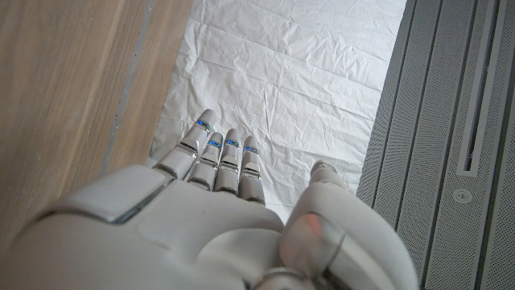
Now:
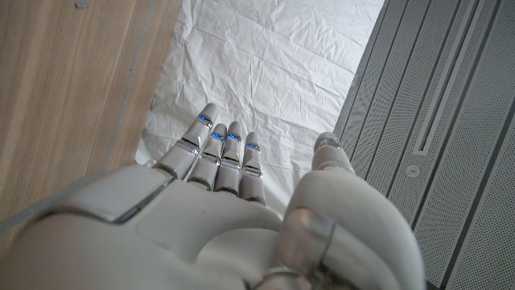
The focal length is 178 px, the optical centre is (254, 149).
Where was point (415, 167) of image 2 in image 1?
[465, 191]
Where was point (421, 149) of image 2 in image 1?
[467, 169]
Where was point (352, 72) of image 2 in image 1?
[379, 90]
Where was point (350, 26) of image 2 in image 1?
[370, 42]
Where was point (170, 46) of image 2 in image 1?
[171, 81]
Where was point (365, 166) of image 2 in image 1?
[397, 191]
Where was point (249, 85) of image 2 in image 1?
[264, 116]
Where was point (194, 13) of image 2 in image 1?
[198, 43]
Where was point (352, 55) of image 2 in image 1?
[376, 72]
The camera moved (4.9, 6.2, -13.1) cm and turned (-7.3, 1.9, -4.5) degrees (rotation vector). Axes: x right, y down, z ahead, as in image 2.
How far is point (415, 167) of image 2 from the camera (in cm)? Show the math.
Match in image 1: (465, 191)
Lens distortion: small
With the camera's turn undone = (465, 191) rotated by (7.3, -1.9, 4.5) degrees = (443, 182)
Shift in x = 443 - 415 = 28 px
Pixels from centre = 443 - 254 = 189 px
Depth = (focal length * move right - pixels from centre * move ahead) / shift = (178 * 4.9 - 189 * (-13.1)) / 28 = (872.2 - (-2475.9)) / 28 = 3348.1 / 28 = 119.6 cm
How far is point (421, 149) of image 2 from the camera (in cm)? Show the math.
Match in image 1: (467, 169)
Lens distortion: small
With the camera's turn undone = (467, 169) rotated by (7.3, -1.9, 4.5) degrees = (450, 162)
Shift in x = 450 - 421 = 29 px
Pixels from centre = 450 - 254 = 196 px
Depth = (focal length * move right - pixels from centre * move ahead) / shift = (178 * 4.9 - 196 * (-13.1)) / 29 = (872.2 - (-2567.6)) / 29 = 3439.8 / 29 = 118.6 cm
